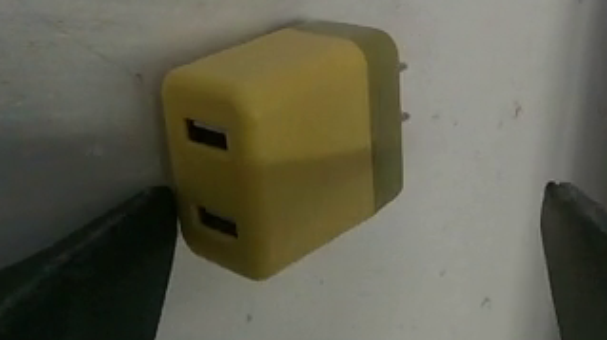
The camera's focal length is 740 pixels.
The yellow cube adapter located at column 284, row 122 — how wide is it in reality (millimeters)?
49

